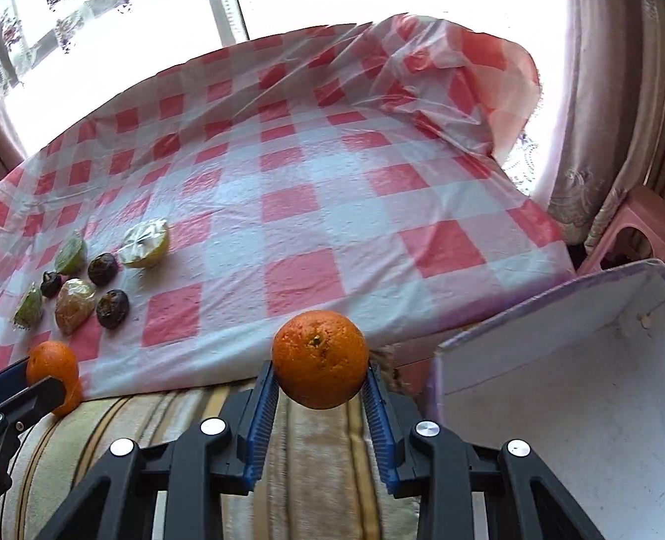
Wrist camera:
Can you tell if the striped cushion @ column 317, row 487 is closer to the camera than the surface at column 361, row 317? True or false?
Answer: true
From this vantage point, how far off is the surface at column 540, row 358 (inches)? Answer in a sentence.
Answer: The distance from the camera to the surface at column 540, row 358 is 10.2 in.
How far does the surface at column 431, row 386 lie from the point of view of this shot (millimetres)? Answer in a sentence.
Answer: From the lens, the surface at column 431, row 386 is about 159 mm away.
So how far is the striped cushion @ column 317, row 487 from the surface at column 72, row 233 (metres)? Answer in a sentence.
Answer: The direct distance between the striped cushion @ column 317, row 487 and the surface at column 72, row 233 works out to 0.559 m.
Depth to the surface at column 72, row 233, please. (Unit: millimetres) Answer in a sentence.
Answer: The distance between the lens and the surface at column 72, row 233 is 396 mm.
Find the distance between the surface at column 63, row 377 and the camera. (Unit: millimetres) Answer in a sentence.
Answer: The surface at column 63, row 377 is at a depth of 115 mm.
